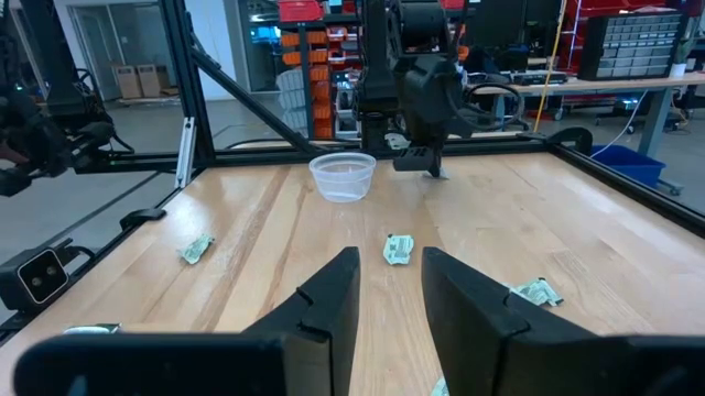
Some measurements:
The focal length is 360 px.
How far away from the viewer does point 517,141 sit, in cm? 77.0 cm
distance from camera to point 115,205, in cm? 279.4 cm
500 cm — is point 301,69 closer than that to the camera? yes
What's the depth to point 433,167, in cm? 61.5 cm
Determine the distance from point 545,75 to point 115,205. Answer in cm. 323.9 cm
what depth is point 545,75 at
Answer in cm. 220.0 cm
